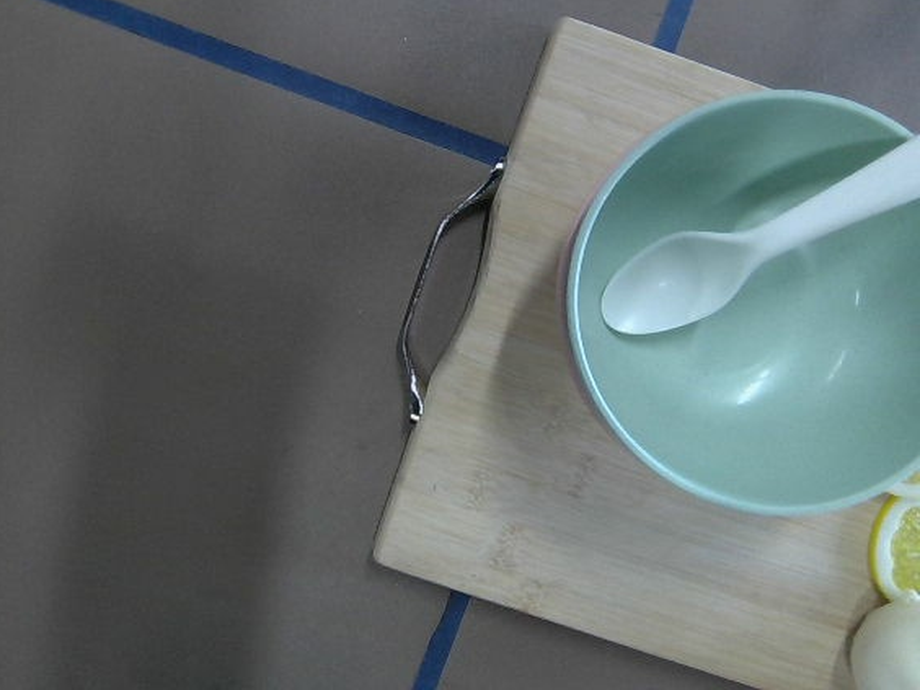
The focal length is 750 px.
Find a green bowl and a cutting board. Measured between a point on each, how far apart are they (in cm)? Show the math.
Green bowl: pixel (777, 405), depth ≈ 28.3 cm
Cutting board: pixel (522, 509), depth ≈ 31.5 cm
Offset in the image plane ≈ 10.2 cm
Depth offset = 31.5 - 28.3 = 3.2 cm
Distance = sqrt(offset in the image plane^2 + depth offset^2) = sqrt(10.2^2 + 3.2^2) = 10.7 cm
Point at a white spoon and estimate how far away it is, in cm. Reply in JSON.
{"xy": [685, 274], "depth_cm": 27.6}
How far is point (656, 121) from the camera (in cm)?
30.7
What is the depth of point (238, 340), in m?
0.319
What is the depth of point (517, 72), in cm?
31.8
